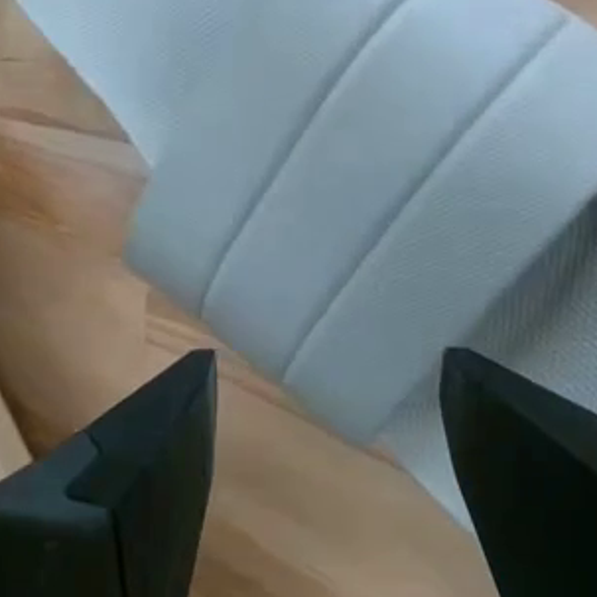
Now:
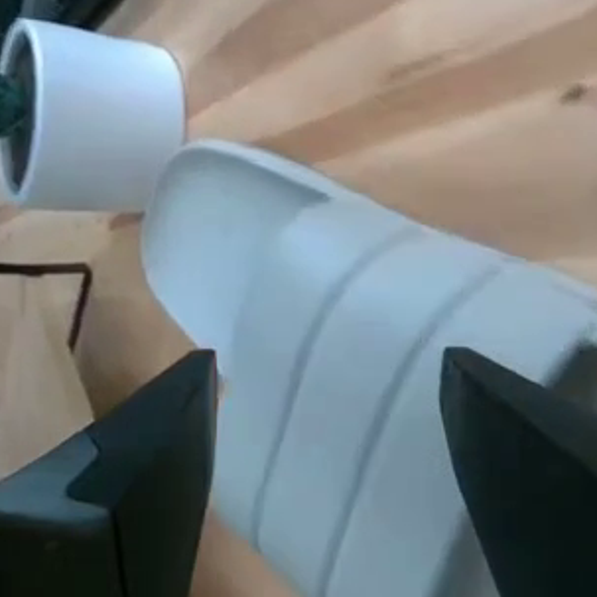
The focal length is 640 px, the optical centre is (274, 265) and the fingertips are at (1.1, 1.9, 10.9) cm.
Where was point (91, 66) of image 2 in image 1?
out of view
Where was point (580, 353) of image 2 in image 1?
out of view
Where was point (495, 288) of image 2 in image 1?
[569, 45]
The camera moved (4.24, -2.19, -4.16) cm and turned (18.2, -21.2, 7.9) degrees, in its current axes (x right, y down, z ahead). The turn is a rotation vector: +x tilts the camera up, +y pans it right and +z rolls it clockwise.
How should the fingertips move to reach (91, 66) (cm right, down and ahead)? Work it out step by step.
In image 1: out of view, so can't triangulate
Estimated depth ≈ 30.8 cm
Right of the camera = (x - centre x) × depth / focal length = (91 - 274) × 30.8 / 640 = -8.8 cm
Down from the camera = (y - centre y) × depth / focal length = (66 - 265) × 30.8 / 640 = -9.6 cm
Offset = (right, down, depth) - fingertips = (-8.8, -9.6, 30.8) - (1.1, 1.9, 10.9) = (-9.9, -11.5, 19.9) cm
Would closing now pinch that exact spot? no
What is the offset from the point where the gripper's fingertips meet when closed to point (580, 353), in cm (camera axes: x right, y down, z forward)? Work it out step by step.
In image 1: out of view, so can't triangulate
Estimated depth ≈ 13.0 cm
Right of the camera = (x - centre x) × depth / focal length = (580 - 274) × 13.0 / 640 = 6.2 cm
Down from the camera = (y - centre y) × depth / focal length = (353 - 265) × 13.0 / 640 = 1.8 cm
Offset = (right, down, depth) - fingertips = (6.2, 1.8, 13.0) - (1.1, 1.9, 10.9) = (5.1, -0.1, 2.1) cm
Would closing now pinch that exact spot? no
